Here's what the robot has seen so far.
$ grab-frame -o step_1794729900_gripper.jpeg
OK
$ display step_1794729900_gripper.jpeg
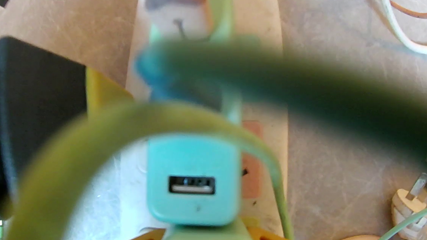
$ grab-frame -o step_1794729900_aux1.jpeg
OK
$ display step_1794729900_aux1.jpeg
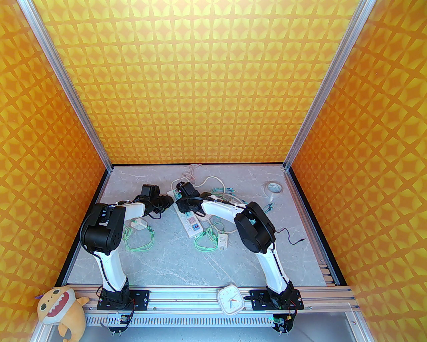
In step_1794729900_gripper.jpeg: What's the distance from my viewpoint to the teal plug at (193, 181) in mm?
around 74mm
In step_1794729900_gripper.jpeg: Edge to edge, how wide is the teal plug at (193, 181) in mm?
around 28mm
